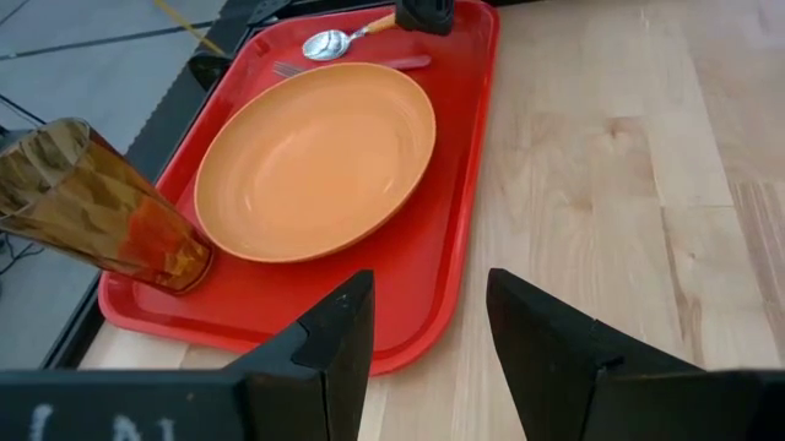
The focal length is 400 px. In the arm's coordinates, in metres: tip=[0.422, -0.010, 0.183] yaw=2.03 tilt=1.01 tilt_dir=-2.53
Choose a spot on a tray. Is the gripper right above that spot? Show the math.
Tray: pixel (454, 184)
Spot straight below the gripper: (483, 423)
Gap right in the image ≈ 0.001 m
Gap up in the image ≈ 0.197 m
Image right, in the arm's axes = (cos(yaw), sin(yaw)) = (cos(2.03), sin(2.03)) = (-0.443, 0.896)
Image up, in the arm's axes = (-sin(yaw), cos(yaw)) = (-0.896, -0.443)
Move = gap right · image right + gap up · image up = 0.001 · (-0.443, 0.896) + 0.197 · (-0.896, -0.443) = (-0.177, -0.086) m
Goal = tip + move = (0.422, -0.010) + (-0.177, -0.086) = (0.245, -0.096) m
Distance to move = √((-0.177)² + (-0.086)²) = 0.197 m
Lined up (within 0.02 m)? 0.197 ≥ 0.02, so no
